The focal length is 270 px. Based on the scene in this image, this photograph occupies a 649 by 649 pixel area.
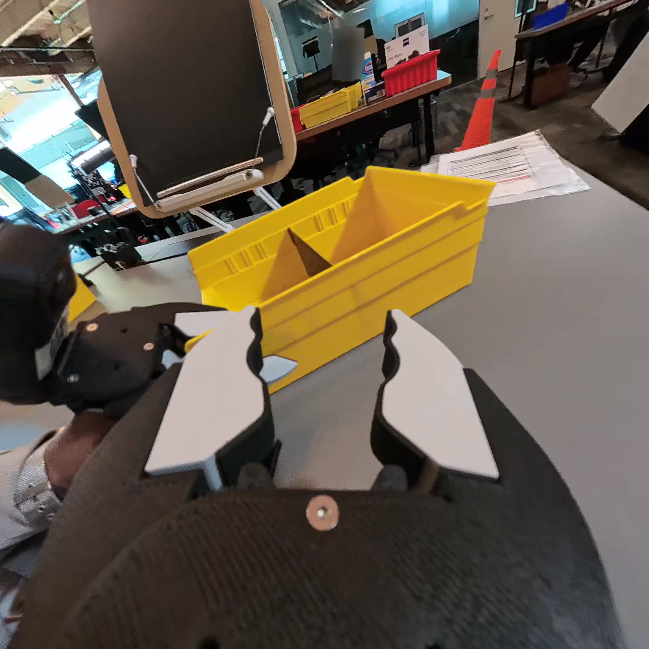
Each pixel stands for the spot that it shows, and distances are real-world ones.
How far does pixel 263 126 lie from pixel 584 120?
136.04 inches

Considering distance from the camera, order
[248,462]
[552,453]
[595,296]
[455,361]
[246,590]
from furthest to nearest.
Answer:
[595,296] > [552,453] > [455,361] > [248,462] > [246,590]

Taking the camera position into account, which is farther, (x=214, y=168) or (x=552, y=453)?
(x=214, y=168)

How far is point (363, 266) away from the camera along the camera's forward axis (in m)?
0.219

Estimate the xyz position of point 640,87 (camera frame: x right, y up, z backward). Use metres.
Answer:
(1.818, 1.366, -1.569)

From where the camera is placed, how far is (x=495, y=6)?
16.199 ft

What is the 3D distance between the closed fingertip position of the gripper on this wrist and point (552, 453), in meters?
0.166

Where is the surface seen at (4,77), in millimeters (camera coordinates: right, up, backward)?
(-5586, 4307, -4749)

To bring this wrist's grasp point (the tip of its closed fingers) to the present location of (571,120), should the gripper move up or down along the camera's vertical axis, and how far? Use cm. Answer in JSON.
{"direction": "up", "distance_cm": 187.7}

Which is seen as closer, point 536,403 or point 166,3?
point 536,403

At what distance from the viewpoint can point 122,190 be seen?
2.418 meters

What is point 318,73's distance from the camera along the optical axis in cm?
222.7

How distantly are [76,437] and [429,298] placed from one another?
0.304 m

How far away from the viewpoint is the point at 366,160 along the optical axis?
11.423ft

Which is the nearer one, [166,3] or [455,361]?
[455,361]

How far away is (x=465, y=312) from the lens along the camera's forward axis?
271 millimetres

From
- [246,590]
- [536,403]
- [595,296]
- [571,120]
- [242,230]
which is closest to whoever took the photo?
[246,590]

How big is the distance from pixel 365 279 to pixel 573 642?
8.15 inches

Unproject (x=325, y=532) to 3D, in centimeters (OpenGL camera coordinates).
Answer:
(0.0, -3.7, -4.8)

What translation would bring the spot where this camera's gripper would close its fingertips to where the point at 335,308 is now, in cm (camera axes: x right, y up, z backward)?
(0.9, 0.7, -8.8)

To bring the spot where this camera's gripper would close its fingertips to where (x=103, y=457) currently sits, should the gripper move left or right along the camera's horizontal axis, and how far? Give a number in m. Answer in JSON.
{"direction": "left", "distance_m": 0.050}

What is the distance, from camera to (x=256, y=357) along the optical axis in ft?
0.337

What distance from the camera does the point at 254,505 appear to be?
51mm

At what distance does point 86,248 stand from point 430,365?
380.0cm

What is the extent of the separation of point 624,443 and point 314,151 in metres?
1.963

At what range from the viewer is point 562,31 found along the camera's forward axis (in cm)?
280.3

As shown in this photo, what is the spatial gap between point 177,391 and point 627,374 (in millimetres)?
271
